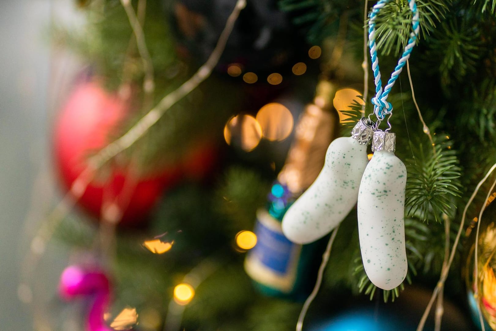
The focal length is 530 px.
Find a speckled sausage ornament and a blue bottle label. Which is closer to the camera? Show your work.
Speckled sausage ornament: pixel (383, 214), depth ~ 28.8 cm
Blue bottle label: pixel (272, 255), depth ~ 42.4 cm
Comparison: 28.8 < 42.4
Closer: speckled sausage ornament
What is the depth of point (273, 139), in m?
0.521
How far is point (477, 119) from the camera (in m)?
0.345
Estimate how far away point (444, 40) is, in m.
0.337
